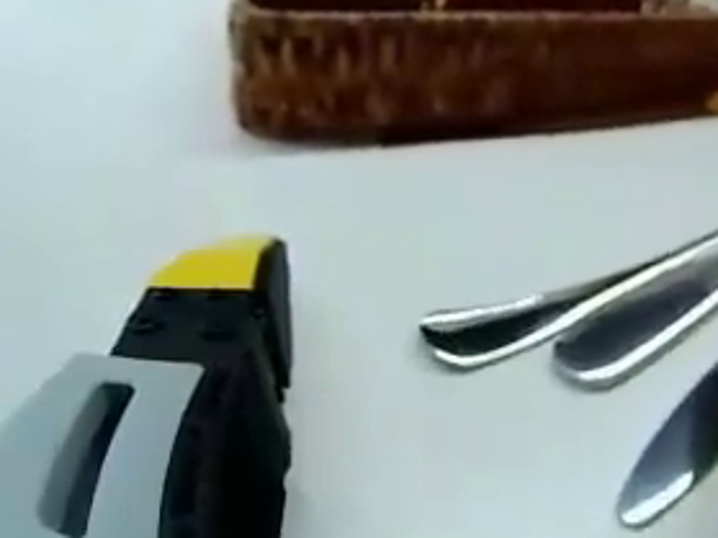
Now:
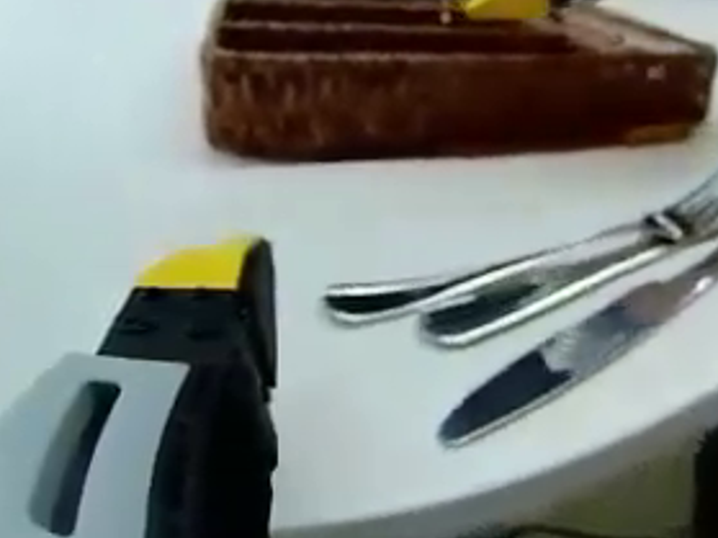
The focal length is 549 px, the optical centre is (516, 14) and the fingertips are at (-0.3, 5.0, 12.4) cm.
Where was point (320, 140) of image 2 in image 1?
[381, 117]
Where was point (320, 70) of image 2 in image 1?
[380, 31]
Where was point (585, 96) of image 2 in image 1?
[674, 60]
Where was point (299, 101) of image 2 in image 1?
[354, 71]
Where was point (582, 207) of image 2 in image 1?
[684, 190]
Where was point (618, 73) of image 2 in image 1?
[707, 34]
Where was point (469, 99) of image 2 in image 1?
[557, 65]
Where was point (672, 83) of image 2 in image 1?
out of view
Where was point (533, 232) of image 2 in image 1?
[650, 226]
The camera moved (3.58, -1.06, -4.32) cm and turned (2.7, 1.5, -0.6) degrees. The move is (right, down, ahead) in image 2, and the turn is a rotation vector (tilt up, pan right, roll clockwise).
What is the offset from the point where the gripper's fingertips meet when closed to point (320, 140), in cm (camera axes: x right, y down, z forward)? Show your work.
In image 1: (381, 117)
Lens distortion: too large to triangulate
Estimated depth ≈ 26.1 cm
Right of the camera ≈ -10.0 cm
Down from the camera ≈ 6.4 cm
Offset = (right, down, depth) - fingertips = (-10.0, 6.4, 26.1) - (-0.3, 5.0, 12.4) = (-9.7, 1.4, 13.7) cm
Between the fingers? no
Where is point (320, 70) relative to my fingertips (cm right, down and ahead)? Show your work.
In image 1: (380, 31)
Lens distortion: too large to triangulate
Estimated depth ≈ 25.6 cm
Right of the camera ≈ -9.6 cm
Down from the camera ≈ 2.8 cm
Offset = (right, down, depth) - fingertips = (-9.6, 2.8, 25.6) - (-0.3, 5.0, 12.4) = (-9.3, -2.2, 13.2) cm
Between the fingers? no
